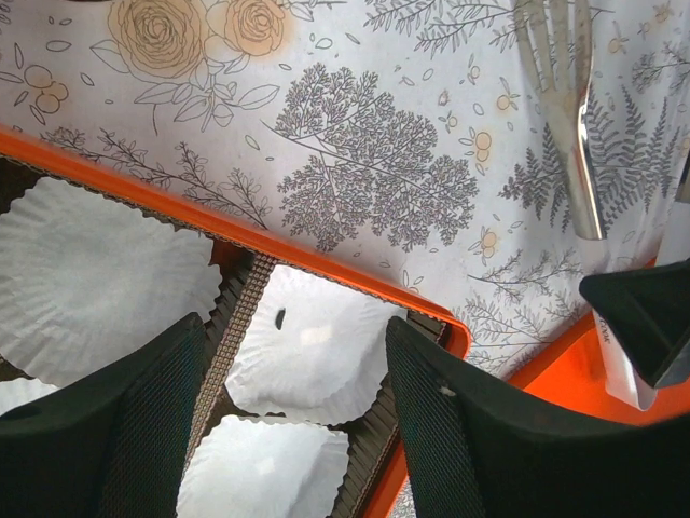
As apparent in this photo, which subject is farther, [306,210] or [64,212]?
[306,210]

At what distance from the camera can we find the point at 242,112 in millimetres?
207

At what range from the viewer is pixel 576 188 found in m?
0.30

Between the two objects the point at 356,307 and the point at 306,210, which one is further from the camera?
the point at 356,307

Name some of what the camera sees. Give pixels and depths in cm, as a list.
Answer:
- liners (92,281): 18.7 cm

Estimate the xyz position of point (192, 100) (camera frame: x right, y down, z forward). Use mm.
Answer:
(-67, -69, 196)

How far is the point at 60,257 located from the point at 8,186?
0.110ft

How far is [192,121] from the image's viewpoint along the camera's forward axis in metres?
0.20

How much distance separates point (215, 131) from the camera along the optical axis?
20.4cm

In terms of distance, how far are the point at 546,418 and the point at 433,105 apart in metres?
0.21

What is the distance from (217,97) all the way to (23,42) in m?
0.07

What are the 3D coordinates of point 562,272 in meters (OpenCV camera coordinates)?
(0.147, 0.009, 0.329)

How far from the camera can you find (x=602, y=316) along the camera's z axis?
0.942ft

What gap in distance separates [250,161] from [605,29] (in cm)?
23.0

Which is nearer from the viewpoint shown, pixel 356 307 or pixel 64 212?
pixel 64 212

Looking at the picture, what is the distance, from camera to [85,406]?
74 millimetres

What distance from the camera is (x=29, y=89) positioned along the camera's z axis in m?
0.17

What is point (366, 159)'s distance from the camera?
0.790ft
